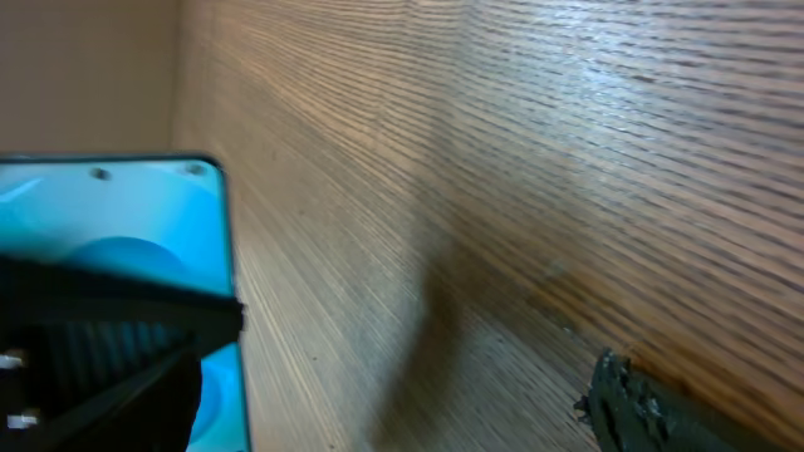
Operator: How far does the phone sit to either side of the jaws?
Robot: 0.08 m left
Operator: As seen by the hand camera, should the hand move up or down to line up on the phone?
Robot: Up
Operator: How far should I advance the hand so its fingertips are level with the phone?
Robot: Approximately 0.04 m
